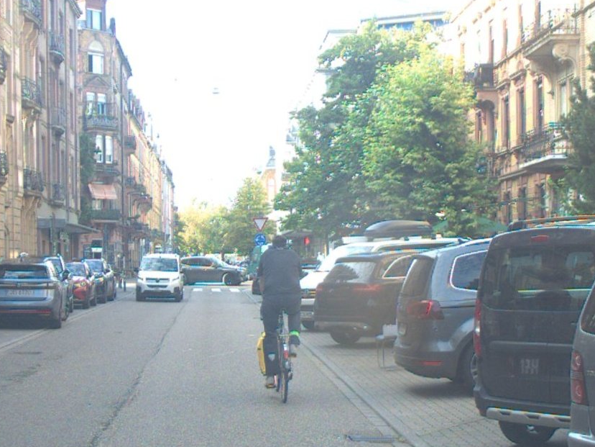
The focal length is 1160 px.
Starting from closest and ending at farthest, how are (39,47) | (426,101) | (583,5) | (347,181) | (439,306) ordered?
(439,306) → (583,5) → (426,101) → (39,47) → (347,181)

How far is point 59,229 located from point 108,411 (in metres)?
45.1

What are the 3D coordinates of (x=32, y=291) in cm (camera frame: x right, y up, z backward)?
(-590, -143, -2557)

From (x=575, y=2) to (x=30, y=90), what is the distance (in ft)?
80.4

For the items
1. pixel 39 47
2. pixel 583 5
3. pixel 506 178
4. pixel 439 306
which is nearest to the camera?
pixel 439 306

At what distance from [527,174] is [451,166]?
3.49 meters

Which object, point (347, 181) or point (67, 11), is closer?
point (347, 181)

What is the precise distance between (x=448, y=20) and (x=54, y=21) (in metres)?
23.2

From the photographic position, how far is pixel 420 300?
43.9 feet

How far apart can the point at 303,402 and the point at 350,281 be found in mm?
7804

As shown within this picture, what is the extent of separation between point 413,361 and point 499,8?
37.8m

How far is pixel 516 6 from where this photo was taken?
152 ft

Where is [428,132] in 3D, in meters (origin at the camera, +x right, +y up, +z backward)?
(4.94, 3.28, -44.27)

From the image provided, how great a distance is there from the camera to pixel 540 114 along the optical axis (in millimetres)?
43776

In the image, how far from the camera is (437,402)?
12708 mm

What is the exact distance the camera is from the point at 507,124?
159 feet

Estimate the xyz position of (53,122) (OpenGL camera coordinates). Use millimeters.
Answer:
(-12405, 4884, -58654)

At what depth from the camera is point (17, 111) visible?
1833 inches

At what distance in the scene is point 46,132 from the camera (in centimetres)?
5515

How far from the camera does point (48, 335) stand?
24378mm

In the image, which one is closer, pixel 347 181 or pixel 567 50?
pixel 567 50

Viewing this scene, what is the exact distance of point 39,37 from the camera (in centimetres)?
5209
